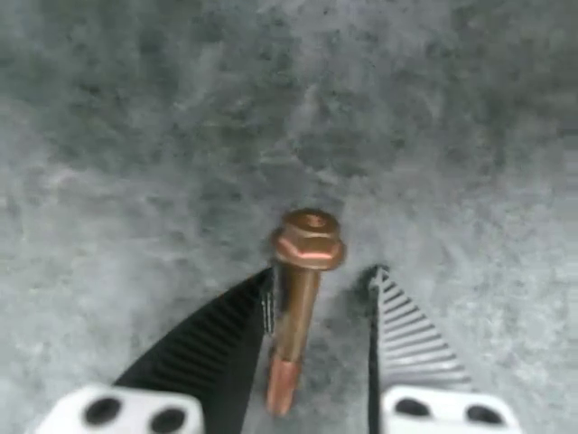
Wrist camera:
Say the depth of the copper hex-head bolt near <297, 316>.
The camera is 4.7 in from the copper hex-head bolt near <297, 316>.
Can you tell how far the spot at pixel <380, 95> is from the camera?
4.2 in from the camera.
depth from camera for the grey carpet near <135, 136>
I'd say 4.5 in.
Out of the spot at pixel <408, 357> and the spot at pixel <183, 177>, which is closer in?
The spot at pixel <408, 357> is nearer the lens.
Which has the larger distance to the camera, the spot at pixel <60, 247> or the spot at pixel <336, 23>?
The spot at pixel <60, 247> is deeper.
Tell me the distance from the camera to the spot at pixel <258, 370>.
That's 5.7 in.
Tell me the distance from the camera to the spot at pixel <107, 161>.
It's 4.7 in away.
